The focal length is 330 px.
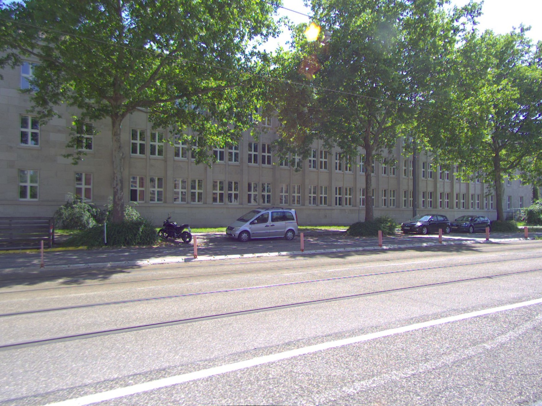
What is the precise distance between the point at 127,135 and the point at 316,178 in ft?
58.7

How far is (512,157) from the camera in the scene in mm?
33952

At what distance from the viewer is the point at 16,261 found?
846 cm

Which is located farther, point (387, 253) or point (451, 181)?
point (451, 181)

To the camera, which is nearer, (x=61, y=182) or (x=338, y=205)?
(x=61, y=182)

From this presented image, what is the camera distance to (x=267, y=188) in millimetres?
31066

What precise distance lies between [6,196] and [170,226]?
12697mm

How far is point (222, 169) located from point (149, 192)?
793cm

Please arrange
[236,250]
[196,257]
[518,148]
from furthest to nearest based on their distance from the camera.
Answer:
[518,148]
[236,250]
[196,257]

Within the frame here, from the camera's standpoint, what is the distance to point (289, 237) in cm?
1904

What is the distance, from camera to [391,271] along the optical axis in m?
8.09

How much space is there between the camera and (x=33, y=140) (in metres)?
21.8

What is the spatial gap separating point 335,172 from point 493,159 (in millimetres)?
14571

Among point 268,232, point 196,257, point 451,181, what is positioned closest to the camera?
point 196,257

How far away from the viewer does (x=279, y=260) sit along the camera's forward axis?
9.33 meters

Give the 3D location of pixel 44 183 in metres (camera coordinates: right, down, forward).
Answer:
(-15.35, -1.27, 21.91)

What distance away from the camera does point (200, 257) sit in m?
9.52

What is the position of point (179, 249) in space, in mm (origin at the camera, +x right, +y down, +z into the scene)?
(-3292, 1614, 11750)

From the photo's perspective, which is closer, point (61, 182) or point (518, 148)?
point (61, 182)

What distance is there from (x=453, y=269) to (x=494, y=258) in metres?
3.22

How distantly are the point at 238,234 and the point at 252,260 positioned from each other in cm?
854

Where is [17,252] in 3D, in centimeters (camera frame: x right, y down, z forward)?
(-838, 159, 1064)

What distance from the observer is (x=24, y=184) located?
26.1m
